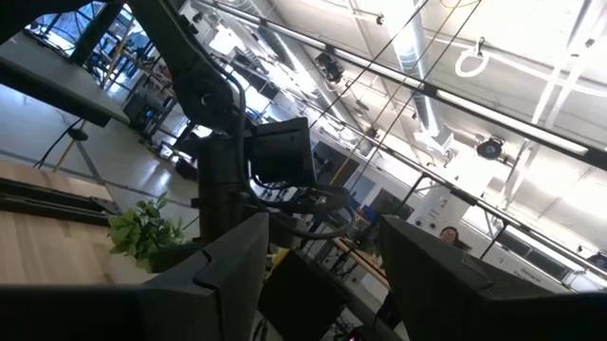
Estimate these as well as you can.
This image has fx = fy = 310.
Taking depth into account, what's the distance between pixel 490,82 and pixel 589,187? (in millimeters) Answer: 1621 mm
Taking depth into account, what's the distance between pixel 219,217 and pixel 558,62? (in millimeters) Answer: 2887 mm
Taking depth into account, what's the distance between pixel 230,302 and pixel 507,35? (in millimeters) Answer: 3231 mm
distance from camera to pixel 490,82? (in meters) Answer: 3.063 m
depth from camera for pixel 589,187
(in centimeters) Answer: 328.8 cm
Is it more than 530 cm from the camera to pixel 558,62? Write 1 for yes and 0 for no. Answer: 0
